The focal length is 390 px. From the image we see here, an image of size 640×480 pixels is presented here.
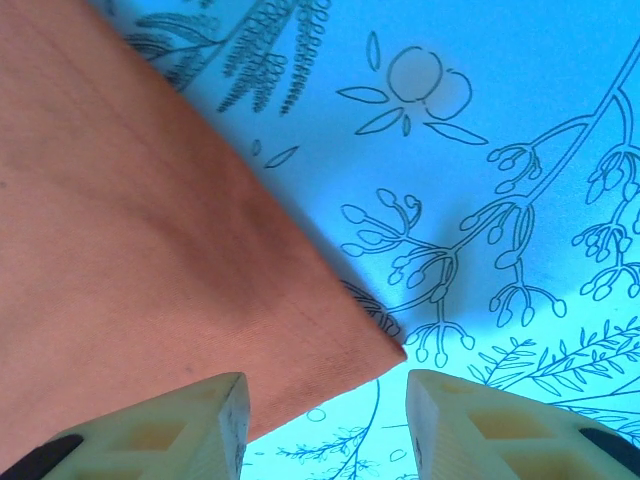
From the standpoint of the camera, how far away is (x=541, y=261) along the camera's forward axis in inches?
3.58

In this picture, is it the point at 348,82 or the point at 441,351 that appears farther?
the point at 441,351

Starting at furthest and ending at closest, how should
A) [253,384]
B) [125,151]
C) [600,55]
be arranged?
[253,384] → [125,151] → [600,55]

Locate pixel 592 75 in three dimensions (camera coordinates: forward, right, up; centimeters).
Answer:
(7.3, 5.1, 3.1)

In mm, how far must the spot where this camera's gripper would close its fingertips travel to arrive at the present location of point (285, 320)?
23

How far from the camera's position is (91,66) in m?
0.09

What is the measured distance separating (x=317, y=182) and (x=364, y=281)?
0.093 feet

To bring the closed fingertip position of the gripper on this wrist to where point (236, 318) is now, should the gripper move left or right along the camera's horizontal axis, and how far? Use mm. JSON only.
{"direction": "left", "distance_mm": 26}

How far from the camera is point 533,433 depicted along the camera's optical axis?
0.216ft

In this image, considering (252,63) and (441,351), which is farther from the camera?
(441,351)

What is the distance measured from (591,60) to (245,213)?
7.8 centimetres

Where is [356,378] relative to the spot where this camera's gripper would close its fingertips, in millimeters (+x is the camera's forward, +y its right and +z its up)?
(18, 8, -4)

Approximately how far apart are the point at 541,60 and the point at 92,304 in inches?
5.17

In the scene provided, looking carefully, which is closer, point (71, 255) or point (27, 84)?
point (27, 84)

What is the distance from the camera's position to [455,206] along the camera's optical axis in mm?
88

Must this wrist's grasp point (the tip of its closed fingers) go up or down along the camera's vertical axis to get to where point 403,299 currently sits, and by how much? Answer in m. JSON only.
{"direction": "up", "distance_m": 0.020}

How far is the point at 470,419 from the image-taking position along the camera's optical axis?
68 millimetres

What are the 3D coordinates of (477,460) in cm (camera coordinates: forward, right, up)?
(5.5, 2.2, -3.2)

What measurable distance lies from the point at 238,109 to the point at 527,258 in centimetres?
7.5

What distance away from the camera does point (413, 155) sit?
85 mm

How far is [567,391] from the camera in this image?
10.6 cm

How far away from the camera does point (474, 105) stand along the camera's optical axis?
0.259 feet

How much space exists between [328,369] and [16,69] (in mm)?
108

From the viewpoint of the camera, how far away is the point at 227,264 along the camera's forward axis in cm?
10.4

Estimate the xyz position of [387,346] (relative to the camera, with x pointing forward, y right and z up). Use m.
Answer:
(0.106, 0.017, -0.029)

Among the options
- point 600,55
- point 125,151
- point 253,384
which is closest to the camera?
point 600,55
